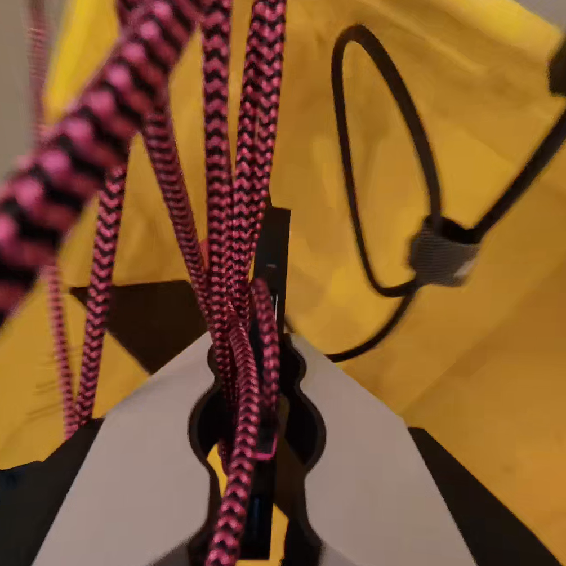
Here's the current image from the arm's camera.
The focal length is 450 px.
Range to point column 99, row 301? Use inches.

Looks like 3.8 in.

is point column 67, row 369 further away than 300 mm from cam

No

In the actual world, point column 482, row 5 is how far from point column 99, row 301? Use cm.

I'd say 9.2 cm.

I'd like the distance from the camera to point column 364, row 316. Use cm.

Somewhere near 21.5 cm.

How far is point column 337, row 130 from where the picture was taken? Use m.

Point column 337, row 130 sits about 0.212 m away.

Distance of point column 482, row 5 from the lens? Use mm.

The camera is 98 mm from point column 482, row 5.

